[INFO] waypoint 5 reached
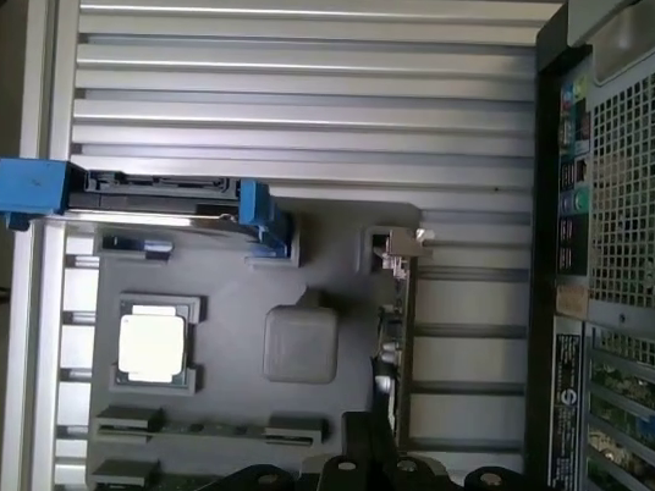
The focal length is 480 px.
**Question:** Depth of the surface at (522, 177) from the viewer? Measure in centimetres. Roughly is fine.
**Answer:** 34 cm

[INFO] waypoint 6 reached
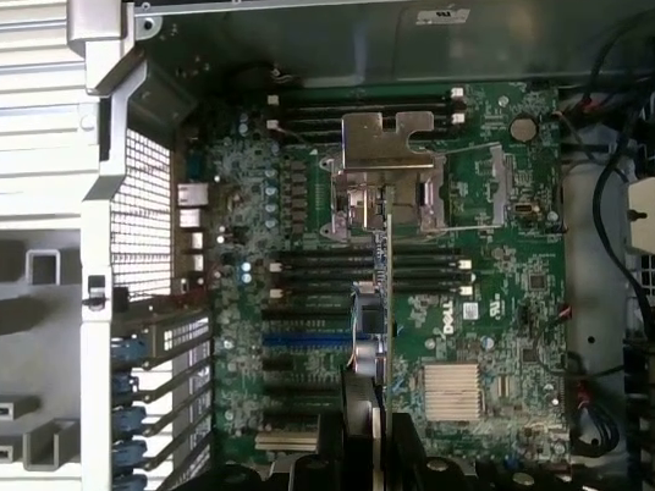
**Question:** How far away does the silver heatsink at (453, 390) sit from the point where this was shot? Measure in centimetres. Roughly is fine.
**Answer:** 38 cm

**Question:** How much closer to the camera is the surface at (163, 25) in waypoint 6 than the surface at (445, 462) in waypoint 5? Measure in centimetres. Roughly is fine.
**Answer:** 7 cm

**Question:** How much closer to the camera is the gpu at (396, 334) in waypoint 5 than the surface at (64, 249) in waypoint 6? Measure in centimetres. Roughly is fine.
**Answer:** 14 cm

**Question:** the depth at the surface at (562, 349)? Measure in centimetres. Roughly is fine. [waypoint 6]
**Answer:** 38 cm

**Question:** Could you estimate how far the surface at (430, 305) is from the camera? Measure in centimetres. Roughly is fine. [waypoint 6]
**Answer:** 39 cm

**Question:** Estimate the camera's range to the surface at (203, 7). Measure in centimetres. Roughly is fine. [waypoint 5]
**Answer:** 34 cm

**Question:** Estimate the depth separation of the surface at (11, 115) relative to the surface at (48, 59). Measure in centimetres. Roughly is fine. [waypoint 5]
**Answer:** 85 cm

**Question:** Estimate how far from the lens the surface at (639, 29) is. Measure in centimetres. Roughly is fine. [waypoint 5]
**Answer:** 24 cm

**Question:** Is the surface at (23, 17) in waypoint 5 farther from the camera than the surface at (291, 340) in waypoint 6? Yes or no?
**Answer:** yes

